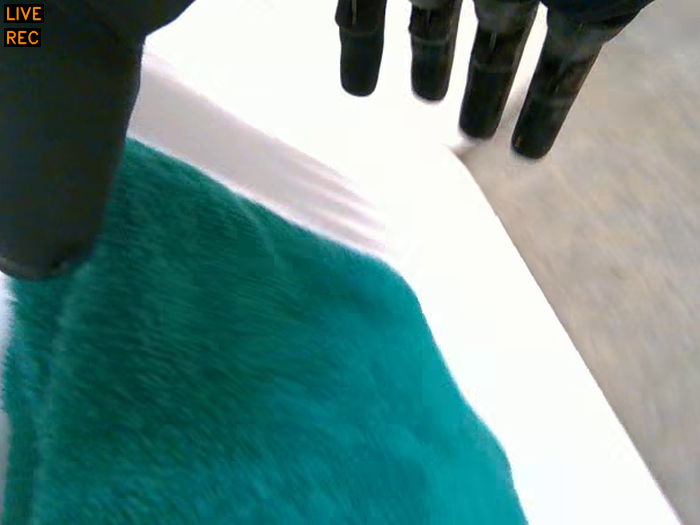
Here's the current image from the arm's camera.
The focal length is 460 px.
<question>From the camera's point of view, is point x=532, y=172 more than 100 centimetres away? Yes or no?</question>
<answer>No</answer>
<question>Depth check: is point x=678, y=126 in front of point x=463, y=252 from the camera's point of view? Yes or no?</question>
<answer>No</answer>
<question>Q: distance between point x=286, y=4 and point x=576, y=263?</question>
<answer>54.3 centimetres</answer>
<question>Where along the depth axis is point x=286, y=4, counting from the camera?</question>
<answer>57.5 centimetres</answer>
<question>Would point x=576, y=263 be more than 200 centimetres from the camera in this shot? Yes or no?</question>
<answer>No</answer>
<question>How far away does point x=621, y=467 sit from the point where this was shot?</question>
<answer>48.5 centimetres</answer>
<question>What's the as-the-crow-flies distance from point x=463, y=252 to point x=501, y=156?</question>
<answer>36.3 centimetres</answer>
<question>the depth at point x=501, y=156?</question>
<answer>82.4 centimetres</answer>
